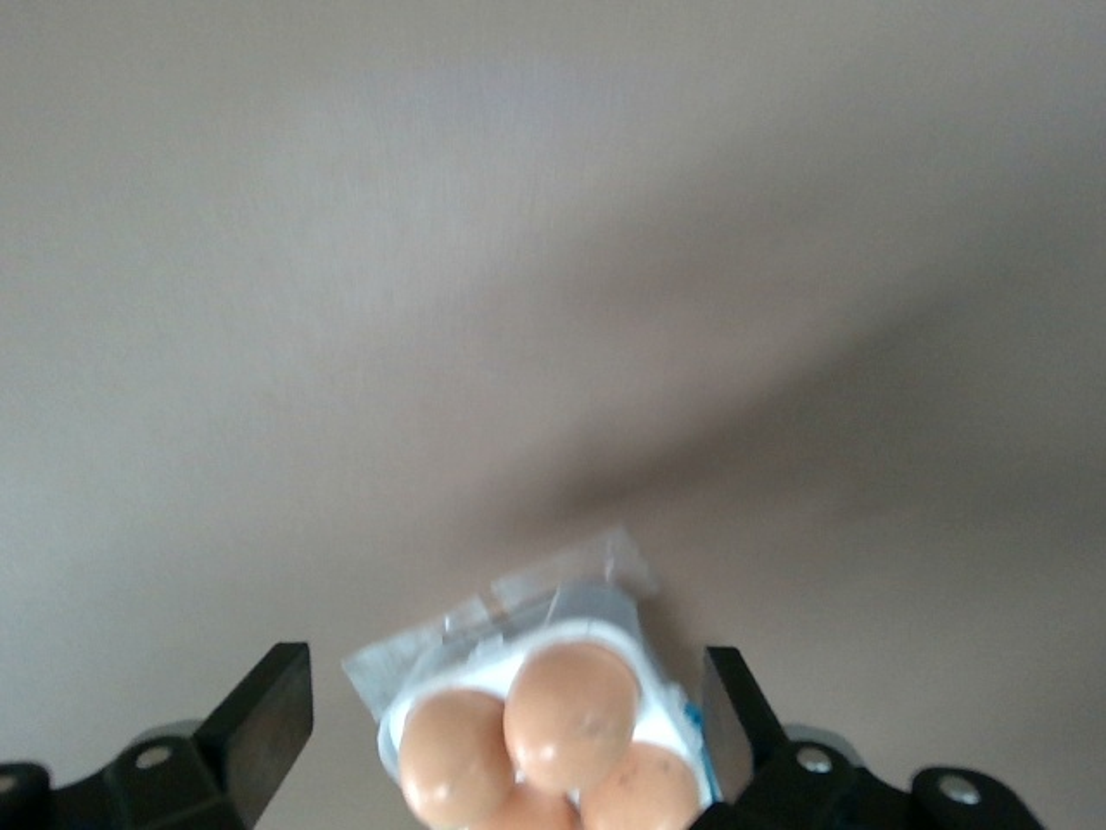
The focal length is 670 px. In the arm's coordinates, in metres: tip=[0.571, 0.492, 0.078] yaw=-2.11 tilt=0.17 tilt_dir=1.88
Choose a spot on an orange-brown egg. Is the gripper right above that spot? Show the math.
Orange-brown egg: pixel (650, 794)
Going straight down, the gripper lands at: (552, 522)
Offset right in the image ≈ 0.036 m
Offset up in the image ≈ -0.070 m
Image right, in the arm's axes = (cos(yaw), sin(yaw)) = (cos(-2.11), sin(-2.11)) = (-0.513, -0.858)
Image up, in the arm's axes = (-sin(yaw), cos(yaw)) = (0.858, -0.513)
Move = offset right · image right + offset up · image up = 0.036 · (-0.513, -0.858) + (-0.070) · (0.858, -0.513) = (-0.079, 0.005) m
Goal = tip + move = (0.571, 0.492) + (-0.079, 0.005) = (0.492, 0.497) m
Length of the move = √((-0.079)² + 0.005²) = 0.079 m
Lined up (within 0.02 m)? 0.079 ≥ 0.02, so no
